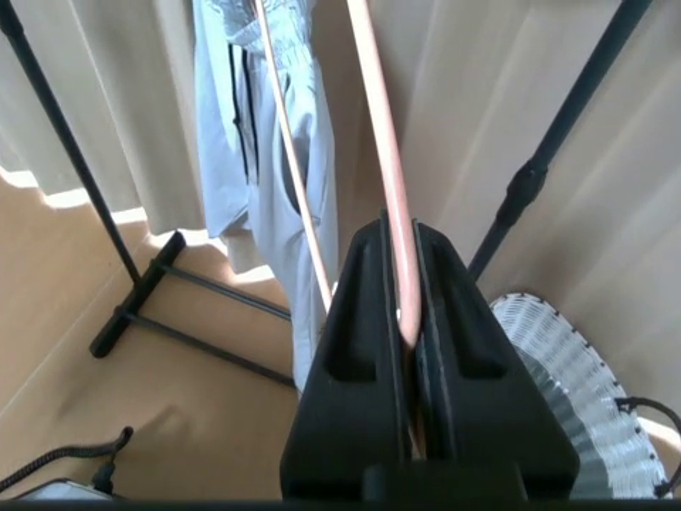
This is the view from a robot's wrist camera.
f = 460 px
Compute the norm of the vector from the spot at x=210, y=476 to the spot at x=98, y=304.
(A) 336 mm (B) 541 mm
B
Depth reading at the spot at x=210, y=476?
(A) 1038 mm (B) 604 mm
A
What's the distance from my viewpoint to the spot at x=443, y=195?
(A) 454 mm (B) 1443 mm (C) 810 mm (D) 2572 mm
C
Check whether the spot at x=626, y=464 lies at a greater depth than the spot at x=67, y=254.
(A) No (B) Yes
A
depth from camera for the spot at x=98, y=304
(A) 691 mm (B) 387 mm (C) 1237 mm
C
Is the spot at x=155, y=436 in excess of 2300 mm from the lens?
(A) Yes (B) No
B
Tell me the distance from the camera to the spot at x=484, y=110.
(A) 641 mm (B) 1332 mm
A
